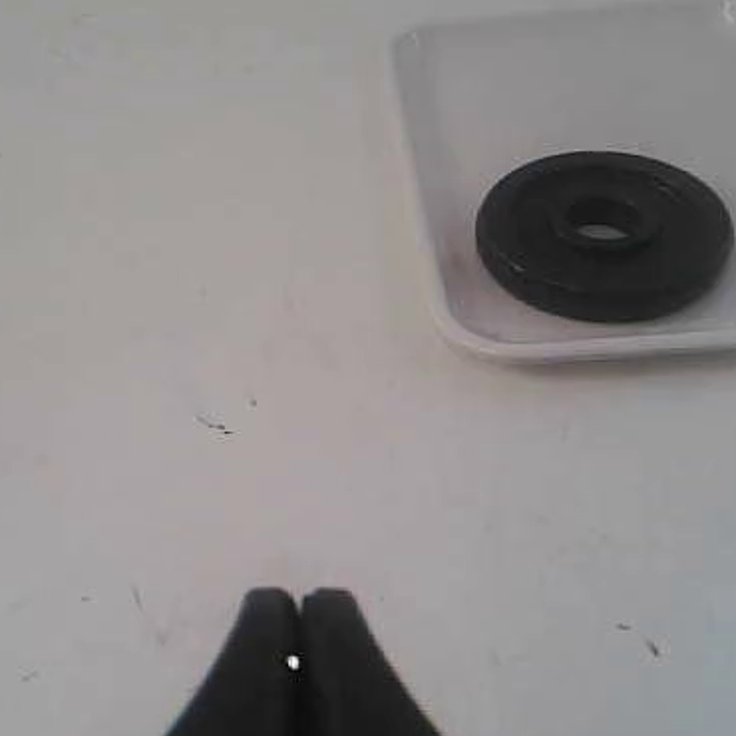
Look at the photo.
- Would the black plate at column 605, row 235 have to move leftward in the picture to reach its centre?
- Yes.
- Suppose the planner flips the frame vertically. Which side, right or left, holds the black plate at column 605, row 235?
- Right.
